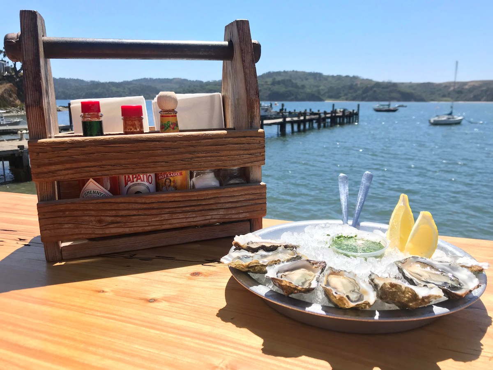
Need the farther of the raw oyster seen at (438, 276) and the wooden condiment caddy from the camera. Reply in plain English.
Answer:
The wooden condiment caddy is further.
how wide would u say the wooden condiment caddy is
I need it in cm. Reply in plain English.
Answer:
About 32.1 cm, judging by the image.
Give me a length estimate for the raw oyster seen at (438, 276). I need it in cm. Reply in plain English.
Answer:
I make the raw oyster seen at (438, 276) about 8.4 cm.
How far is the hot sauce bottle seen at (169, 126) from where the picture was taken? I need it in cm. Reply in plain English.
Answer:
About 69.0 cm from the camera.
